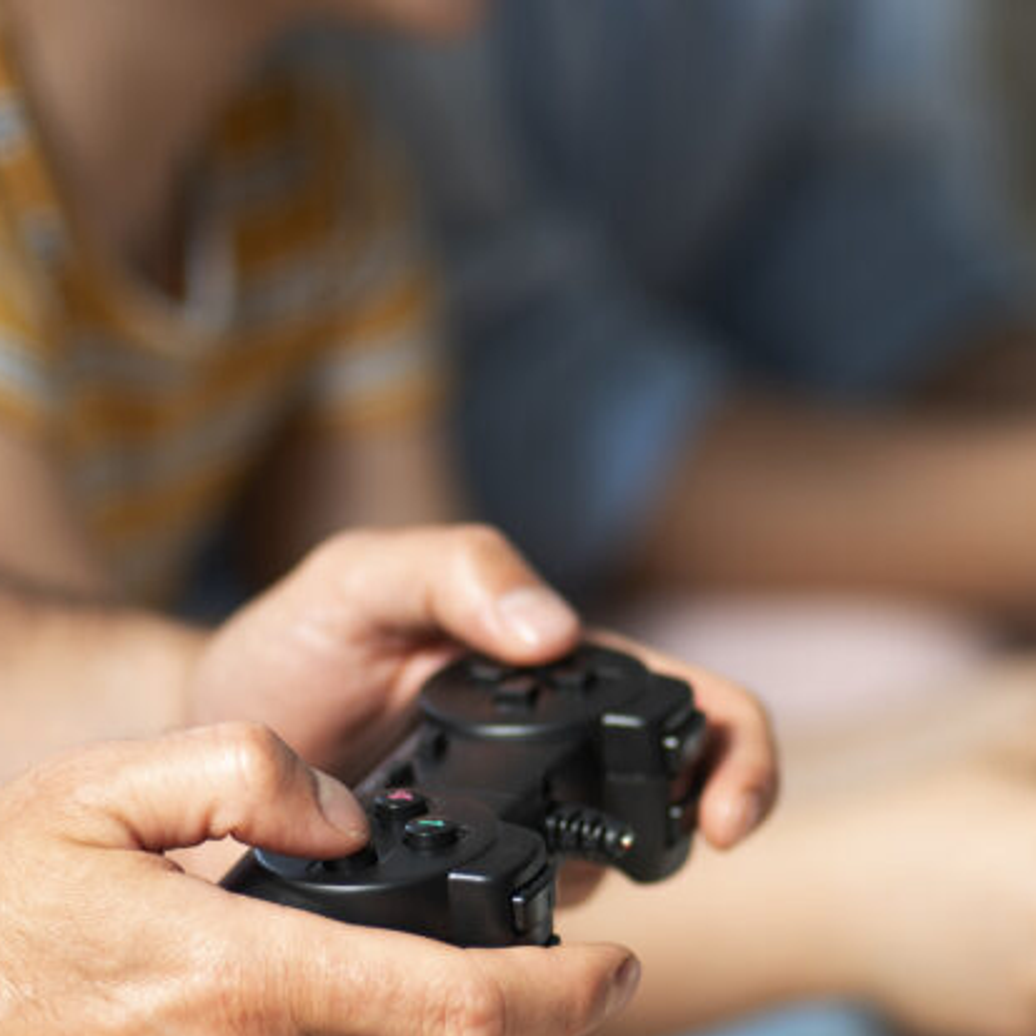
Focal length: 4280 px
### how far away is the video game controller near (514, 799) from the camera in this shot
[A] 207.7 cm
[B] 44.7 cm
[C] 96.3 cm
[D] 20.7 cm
[C] 96.3 cm

